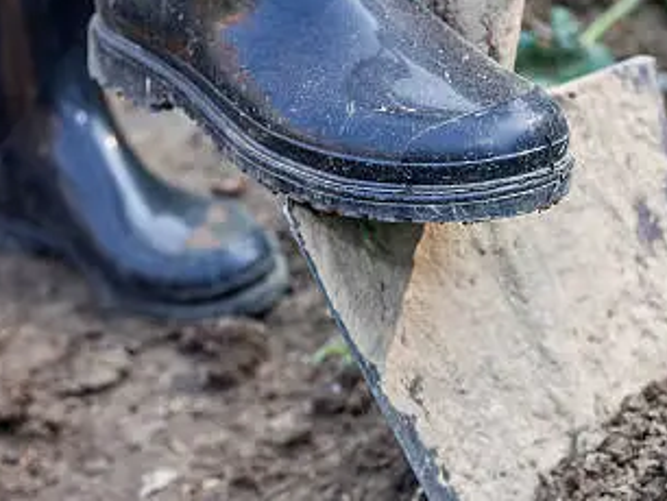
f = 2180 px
nearer the camera? the black rubber boot near (44, 14) or the boot sole near (299, 177)

boot sole

